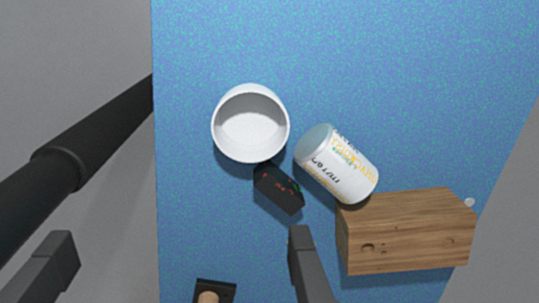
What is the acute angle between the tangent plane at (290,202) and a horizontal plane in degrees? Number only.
0
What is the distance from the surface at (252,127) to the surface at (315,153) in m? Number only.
0.107
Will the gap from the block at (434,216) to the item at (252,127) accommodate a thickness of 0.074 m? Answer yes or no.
Yes.
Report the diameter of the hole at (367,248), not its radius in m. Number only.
0.021
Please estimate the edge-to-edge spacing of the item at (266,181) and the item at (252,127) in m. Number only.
0.024
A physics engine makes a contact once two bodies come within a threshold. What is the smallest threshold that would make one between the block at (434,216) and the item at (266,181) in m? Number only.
0.065
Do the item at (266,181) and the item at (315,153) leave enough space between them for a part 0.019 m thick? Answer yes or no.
Yes.
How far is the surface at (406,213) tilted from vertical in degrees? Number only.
0
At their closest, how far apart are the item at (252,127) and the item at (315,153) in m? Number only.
0.030
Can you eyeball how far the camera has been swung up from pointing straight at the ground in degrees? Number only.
27
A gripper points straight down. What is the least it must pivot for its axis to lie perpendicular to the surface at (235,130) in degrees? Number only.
0
